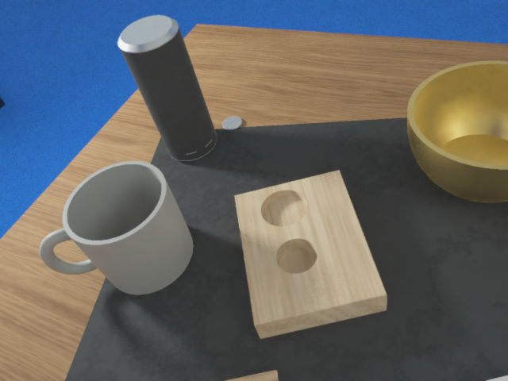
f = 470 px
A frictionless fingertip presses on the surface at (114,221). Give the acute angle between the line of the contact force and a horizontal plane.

2 degrees

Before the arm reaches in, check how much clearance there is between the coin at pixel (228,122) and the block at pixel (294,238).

11.1 cm

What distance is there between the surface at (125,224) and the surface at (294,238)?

15.8 cm

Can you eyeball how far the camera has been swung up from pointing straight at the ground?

43 degrees

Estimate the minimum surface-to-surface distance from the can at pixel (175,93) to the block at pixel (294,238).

8.3 cm

